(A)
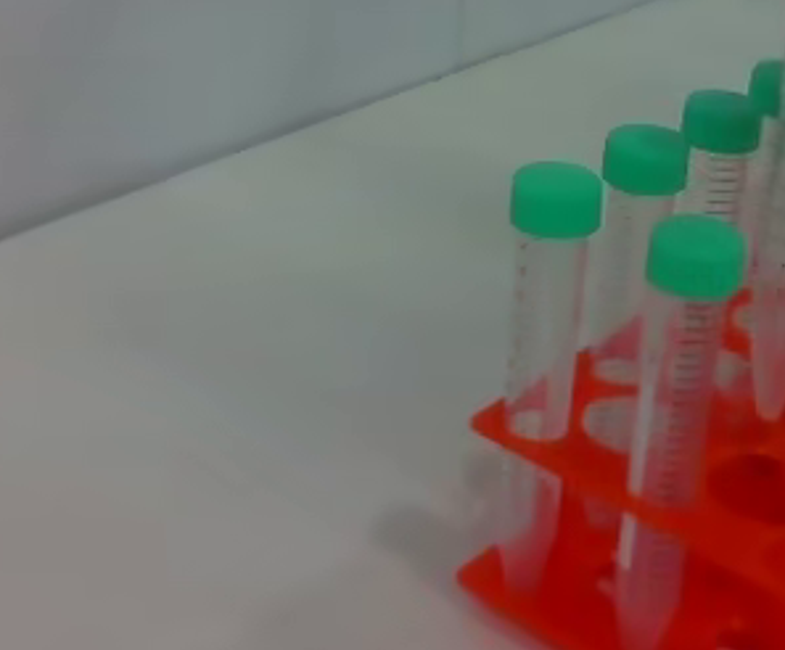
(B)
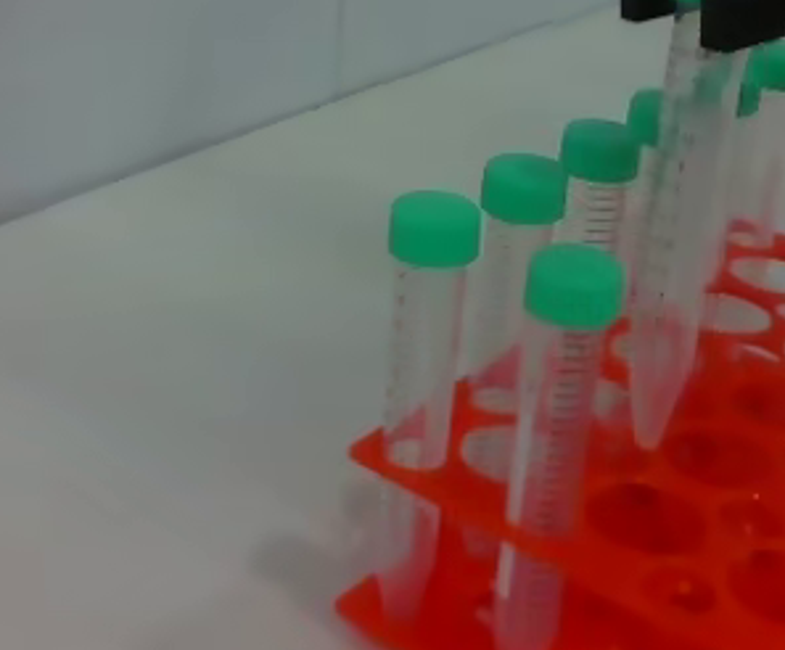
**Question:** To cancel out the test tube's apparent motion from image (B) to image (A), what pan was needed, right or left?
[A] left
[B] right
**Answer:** B

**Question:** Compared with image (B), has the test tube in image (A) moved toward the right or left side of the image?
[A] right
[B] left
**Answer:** A

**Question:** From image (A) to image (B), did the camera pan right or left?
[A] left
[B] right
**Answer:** B

